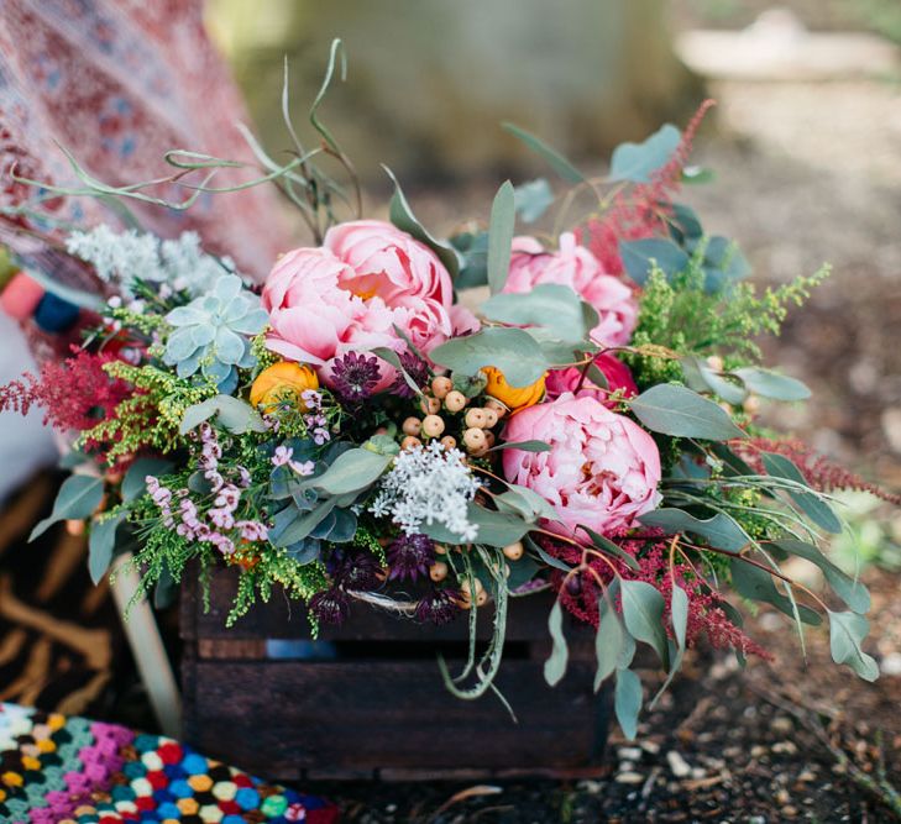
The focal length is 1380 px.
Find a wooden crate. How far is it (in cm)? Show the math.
Pixel: (381, 694)
Edges: (184, 676), (607, 717)
Span in the image = √((607 − 184)² + (717 − 676)²) = 425 px
Actual span ≈ 31.7 cm
Distance from the camera = focal length × actual span ÷ span in the image = 1380 × 31.7 ÷ 425 = 102.9 cm
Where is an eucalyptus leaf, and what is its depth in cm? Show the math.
Pixel: (682, 414)
Edges: (630, 399), (744, 434)
Span in the image = √((744 − 630)² + (434 − 399)²) = 119 px
Actual span ≈ 7.7 cm
Distance from the camera = focal length × actual span ÷ span in the image = 1380 × 7.7 ÷ 119 = 89.3 cm
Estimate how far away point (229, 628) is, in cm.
98.4
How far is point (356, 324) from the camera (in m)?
0.90
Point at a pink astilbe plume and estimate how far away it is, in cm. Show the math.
Pixel: (659, 580)
Edges: (540, 540), (770, 656)
Span in the image = √((770 − 540)² + (656 − 540)²) = 258 px
Actual span ≈ 16.7 cm
Distance from the camera = focal length × actual span ÷ span in the image = 1380 × 16.7 ÷ 258 = 89.3 cm
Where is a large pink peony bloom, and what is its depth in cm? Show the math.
Pixel: (356, 294)
Edges: (267, 309), (450, 279)
Span in the image = √((450 − 267)² + (309 − 279)²) = 185 px
Actual span ≈ 12.3 cm
Distance from the camera = focal length × actual span ÷ span in the image = 1380 × 12.3 ÷ 185 = 91.8 cm
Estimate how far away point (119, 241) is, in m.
1.00
